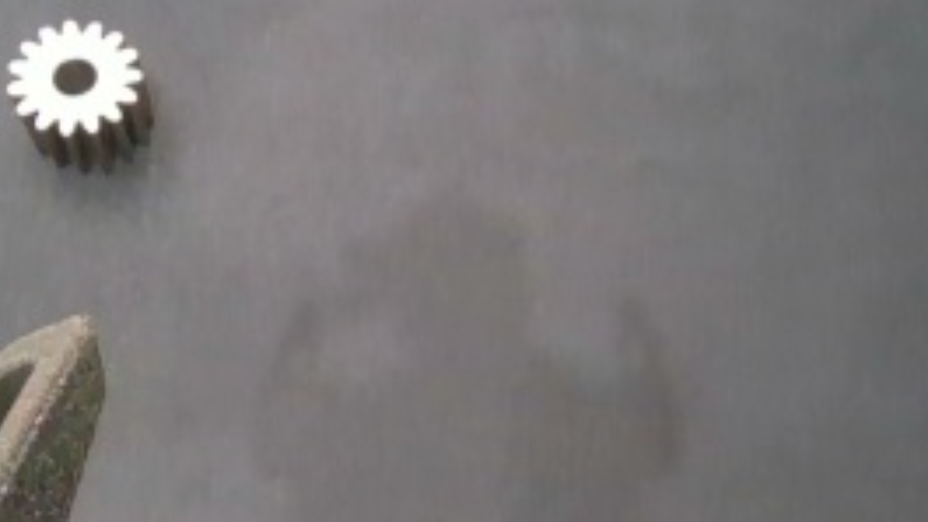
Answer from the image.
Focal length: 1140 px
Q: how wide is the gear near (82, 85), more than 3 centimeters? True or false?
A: True
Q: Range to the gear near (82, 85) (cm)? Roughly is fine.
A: Depth: 37 centimeters.
